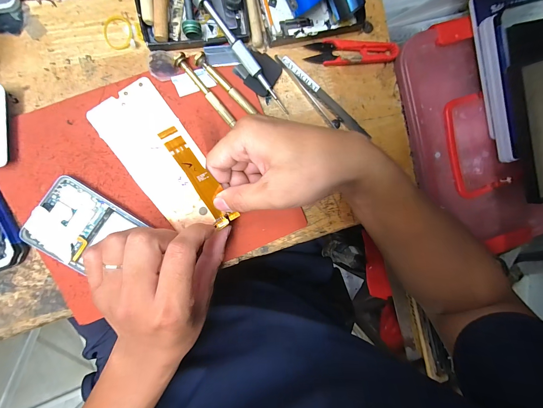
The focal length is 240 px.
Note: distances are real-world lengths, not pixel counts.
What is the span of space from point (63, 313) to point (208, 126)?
0.242 m

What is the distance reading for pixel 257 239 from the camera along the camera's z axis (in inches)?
10.60

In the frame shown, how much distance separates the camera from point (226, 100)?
0.811ft

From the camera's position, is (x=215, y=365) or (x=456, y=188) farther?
(x=456, y=188)

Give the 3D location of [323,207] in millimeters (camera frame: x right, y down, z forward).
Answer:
(60, 4, 282)

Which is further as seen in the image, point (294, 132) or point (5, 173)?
point (5, 173)

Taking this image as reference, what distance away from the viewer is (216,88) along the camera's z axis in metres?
0.245

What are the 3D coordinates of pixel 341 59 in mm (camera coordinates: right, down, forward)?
(73, -151, 256)

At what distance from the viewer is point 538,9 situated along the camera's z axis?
0.950 feet

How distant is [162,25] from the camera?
22.0 cm

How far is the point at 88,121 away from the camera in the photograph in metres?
0.229

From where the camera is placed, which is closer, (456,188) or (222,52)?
(222,52)

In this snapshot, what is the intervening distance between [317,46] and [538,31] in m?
0.276

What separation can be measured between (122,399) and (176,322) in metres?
0.107

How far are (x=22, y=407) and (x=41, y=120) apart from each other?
4.193 feet

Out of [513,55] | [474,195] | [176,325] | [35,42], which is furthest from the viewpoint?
[474,195]

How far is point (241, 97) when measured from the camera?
0.796 feet

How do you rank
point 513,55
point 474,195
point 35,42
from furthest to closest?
point 474,195, point 513,55, point 35,42

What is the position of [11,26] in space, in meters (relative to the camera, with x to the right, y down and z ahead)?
(-0.228, -0.155, 0.214)

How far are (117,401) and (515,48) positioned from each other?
1.814ft

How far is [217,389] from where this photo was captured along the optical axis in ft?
0.754

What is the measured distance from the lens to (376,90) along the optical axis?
0.274 meters
